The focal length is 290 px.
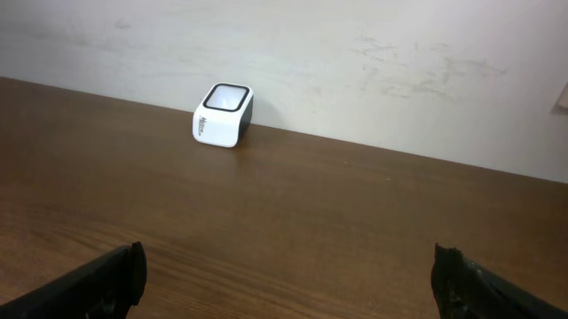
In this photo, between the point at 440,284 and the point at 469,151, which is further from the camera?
the point at 469,151

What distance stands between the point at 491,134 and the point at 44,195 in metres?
0.747

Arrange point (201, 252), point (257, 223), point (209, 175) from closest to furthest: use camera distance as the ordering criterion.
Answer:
point (201, 252) < point (257, 223) < point (209, 175)

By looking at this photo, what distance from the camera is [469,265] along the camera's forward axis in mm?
77

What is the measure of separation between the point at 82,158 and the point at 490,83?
28.27 inches

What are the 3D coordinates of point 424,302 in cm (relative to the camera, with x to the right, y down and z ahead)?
(14.5, 14.6, 28.9)

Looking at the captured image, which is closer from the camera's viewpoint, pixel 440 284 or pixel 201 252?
pixel 440 284

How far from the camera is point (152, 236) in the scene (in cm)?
33.3

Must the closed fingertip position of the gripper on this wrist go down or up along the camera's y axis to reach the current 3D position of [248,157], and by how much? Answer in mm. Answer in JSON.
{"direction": "up", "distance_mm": 37}

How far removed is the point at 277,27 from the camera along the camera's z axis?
56.2 centimetres

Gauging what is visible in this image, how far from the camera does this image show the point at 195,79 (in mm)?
652

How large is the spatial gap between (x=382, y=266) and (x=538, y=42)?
0.466 meters

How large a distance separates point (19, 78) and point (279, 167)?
31.33 inches

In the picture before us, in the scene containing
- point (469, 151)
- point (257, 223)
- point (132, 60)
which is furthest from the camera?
point (132, 60)

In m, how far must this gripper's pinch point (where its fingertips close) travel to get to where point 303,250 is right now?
0.253

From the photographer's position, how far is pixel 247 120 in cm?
58.6

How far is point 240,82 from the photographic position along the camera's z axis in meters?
0.631

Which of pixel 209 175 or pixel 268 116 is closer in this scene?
pixel 209 175

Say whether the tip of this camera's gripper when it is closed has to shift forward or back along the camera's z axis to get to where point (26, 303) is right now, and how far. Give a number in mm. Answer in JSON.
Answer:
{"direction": "back", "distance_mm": 36}

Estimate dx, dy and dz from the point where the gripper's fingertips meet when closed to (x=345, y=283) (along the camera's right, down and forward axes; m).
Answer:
(0.068, 0.096, 0.206)

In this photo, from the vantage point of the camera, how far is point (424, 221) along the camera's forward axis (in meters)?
0.405

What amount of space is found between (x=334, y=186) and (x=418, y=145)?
0.251 meters

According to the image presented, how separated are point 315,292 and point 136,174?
1.045 ft

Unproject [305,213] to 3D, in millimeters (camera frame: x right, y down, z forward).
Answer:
(33, 75, 397)

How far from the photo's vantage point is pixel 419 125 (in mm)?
579

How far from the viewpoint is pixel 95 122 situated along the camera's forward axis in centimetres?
58.6

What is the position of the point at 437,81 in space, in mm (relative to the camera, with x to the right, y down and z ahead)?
(292, -144, 537)
